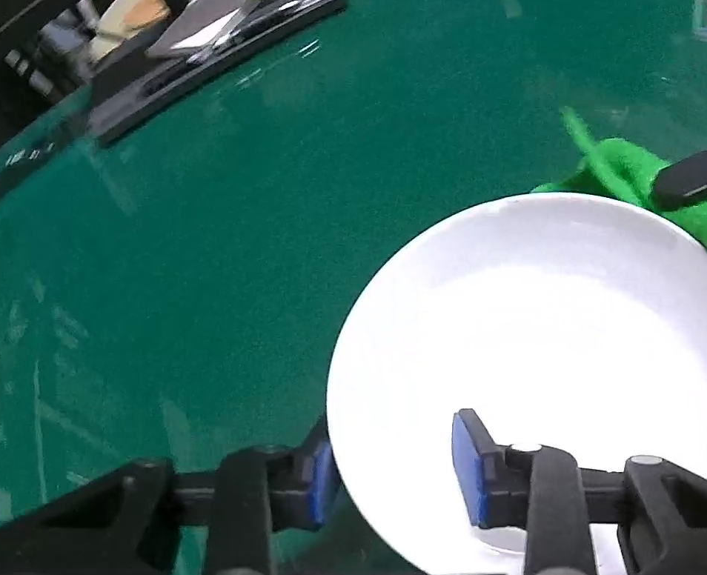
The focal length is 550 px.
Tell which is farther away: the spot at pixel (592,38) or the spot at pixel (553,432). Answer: the spot at pixel (592,38)
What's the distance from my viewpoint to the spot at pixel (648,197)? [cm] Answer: 14.3 cm
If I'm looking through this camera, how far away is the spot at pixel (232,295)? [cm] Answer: 25.1 cm
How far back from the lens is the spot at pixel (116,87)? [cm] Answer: 41.6 cm
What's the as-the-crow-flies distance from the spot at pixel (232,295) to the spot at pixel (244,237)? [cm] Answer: 3.5 cm
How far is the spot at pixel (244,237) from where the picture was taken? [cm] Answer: 27.1 cm
